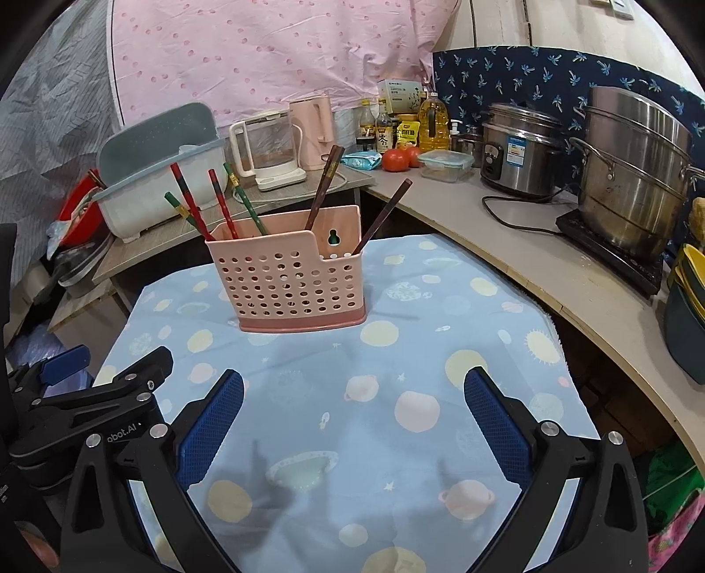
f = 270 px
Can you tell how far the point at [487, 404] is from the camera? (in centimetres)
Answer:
~8.2 cm.
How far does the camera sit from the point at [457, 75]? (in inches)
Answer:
~32.0 in.
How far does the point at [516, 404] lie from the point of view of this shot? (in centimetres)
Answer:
~7.2 cm.
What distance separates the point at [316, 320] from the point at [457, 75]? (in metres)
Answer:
~1.171 m.
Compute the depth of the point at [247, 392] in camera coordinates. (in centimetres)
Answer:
~29.1 cm.
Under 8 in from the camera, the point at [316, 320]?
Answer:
No.
